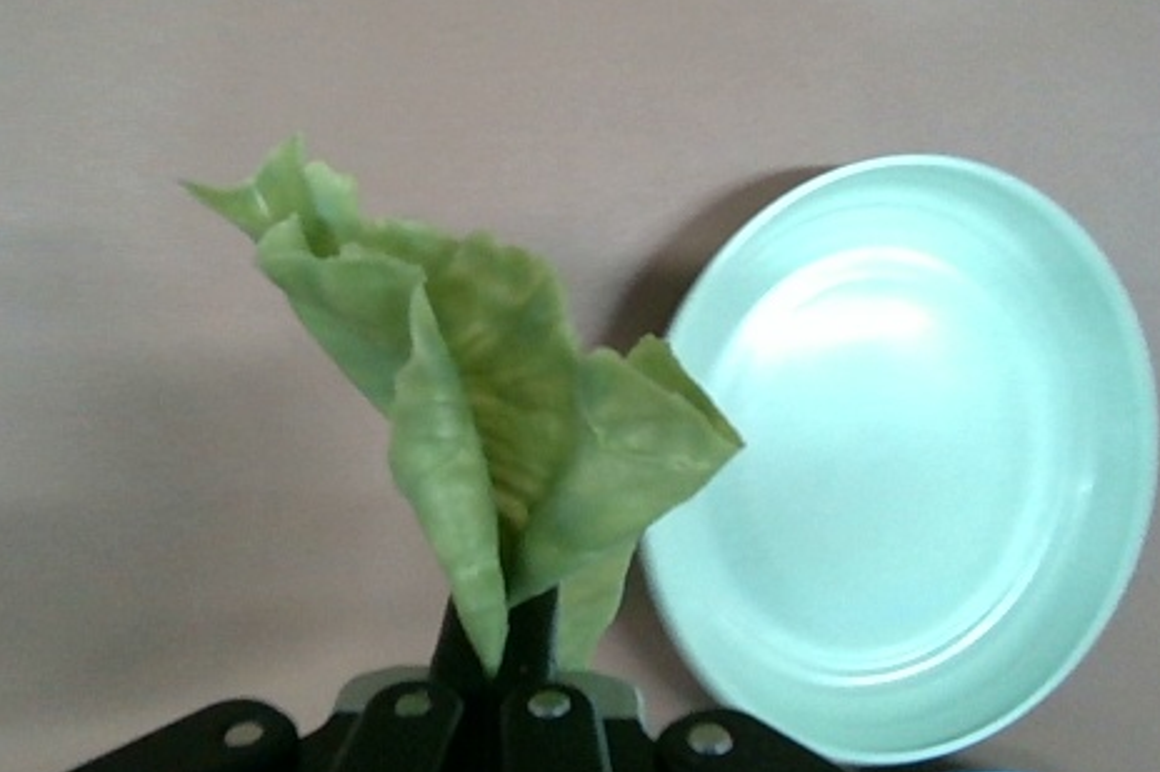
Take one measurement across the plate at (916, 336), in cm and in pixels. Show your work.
Physical size ≈ 20.0 cm
Opposite edges: (869, 764), (941, 158)
Apparent size = √((941 - 869)² + (764 - 158)²) = 610 px
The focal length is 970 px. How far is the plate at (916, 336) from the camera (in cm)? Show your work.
Depth = focal length × physical size / apparent size = 970 × 20.0 / 610 = 31.8 cm
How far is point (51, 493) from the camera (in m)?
0.262
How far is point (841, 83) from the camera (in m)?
0.333
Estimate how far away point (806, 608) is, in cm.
31.7
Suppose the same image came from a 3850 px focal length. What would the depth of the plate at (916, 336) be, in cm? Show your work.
Depth = focal length × physical size / apparent size = 3850 × 20.0 / 610 = 126.2 cm
